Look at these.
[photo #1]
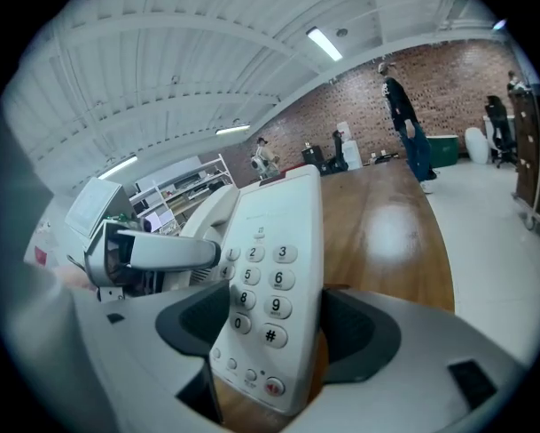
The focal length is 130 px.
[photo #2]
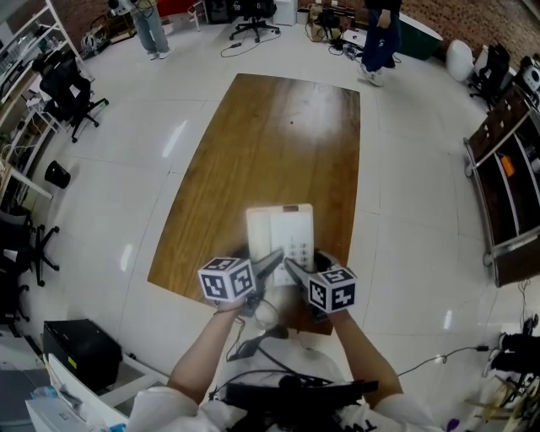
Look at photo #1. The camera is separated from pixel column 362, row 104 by 2.1 metres.
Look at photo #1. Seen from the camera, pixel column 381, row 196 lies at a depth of 0.3 metres.
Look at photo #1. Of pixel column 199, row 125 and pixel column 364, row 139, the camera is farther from pixel column 199, row 125.
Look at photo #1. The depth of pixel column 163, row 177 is 4.4 metres.
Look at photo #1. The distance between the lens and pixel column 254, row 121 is 4.2 metres.
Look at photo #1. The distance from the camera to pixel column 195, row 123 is 2.8 metres.
